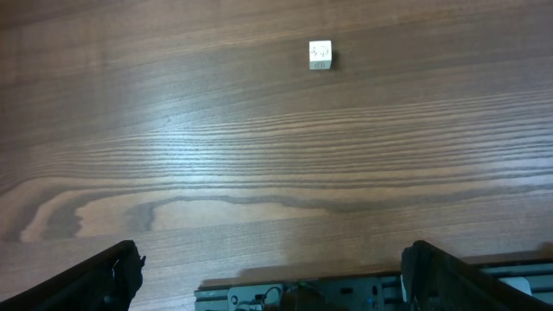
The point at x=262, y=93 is 0.00 m above the work surface.
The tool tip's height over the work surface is 0.31 m.
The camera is 0.41 m above the work surface.
